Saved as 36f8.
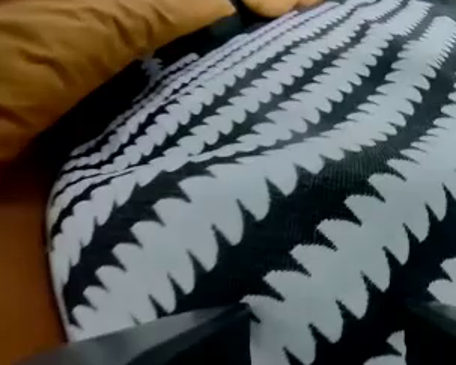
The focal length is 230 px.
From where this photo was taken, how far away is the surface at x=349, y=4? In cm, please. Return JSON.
{"estimate_cm": 34.7}
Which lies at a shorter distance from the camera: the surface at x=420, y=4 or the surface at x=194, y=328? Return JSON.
{"estimate": "surface at x=194, y=328"}
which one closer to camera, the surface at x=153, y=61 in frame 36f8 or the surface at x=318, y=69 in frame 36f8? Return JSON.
{"estimate": "surface at x=318, y=69 in frame 36f8"}
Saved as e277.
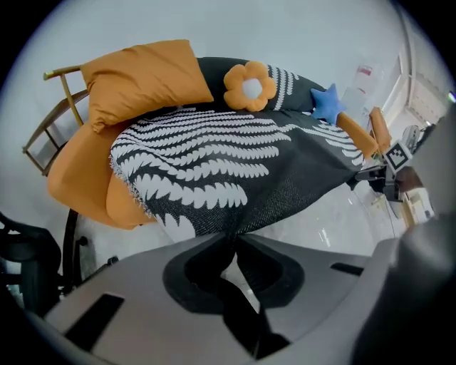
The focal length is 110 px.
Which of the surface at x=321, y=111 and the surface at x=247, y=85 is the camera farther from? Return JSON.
{"estimate": "surface at x=321, y=111"}
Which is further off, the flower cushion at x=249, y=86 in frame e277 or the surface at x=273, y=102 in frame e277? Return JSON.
{"estimate": "surface at x=273, y=102 in frame e277"}
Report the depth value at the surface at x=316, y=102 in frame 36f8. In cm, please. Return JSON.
{"estimate_cm": 18.8}
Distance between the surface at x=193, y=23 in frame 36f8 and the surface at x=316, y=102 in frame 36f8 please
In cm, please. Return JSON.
{"estimate_cm": 26.3}
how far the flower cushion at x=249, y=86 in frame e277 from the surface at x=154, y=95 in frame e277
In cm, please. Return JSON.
{"estimate_cm": 45.2}
